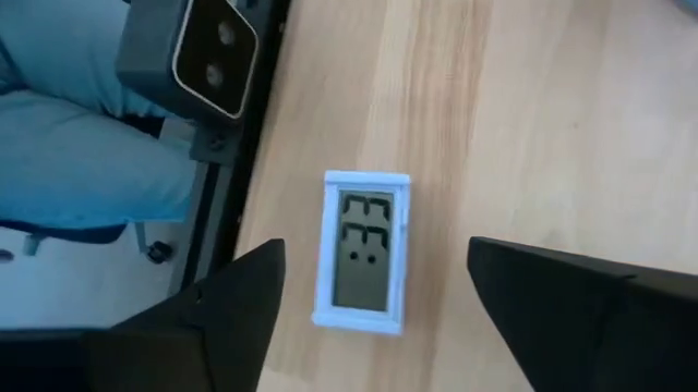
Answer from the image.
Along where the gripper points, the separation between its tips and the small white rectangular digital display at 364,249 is 3.0 centimeters.
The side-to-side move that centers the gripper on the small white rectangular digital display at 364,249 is 0.4 centimeters to the left.
